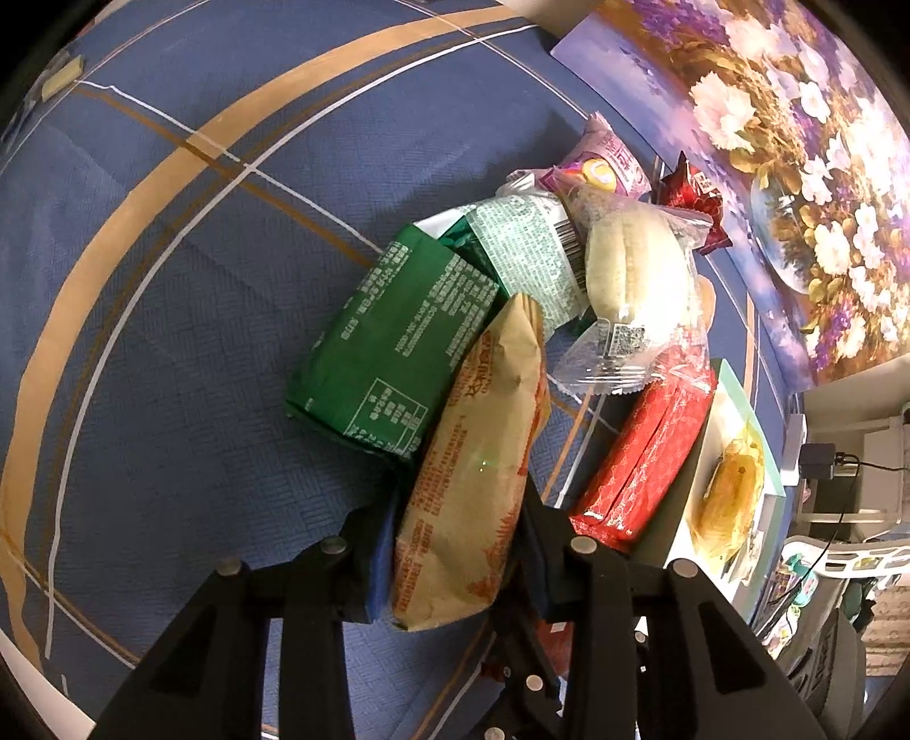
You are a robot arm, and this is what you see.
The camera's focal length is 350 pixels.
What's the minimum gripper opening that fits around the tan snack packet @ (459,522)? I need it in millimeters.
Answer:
29 millimeters
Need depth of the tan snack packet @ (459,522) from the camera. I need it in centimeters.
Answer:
8.9 centimeters
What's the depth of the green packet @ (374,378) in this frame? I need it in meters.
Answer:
0.103 meters
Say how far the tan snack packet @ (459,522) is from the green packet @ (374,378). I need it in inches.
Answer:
1.9 inches
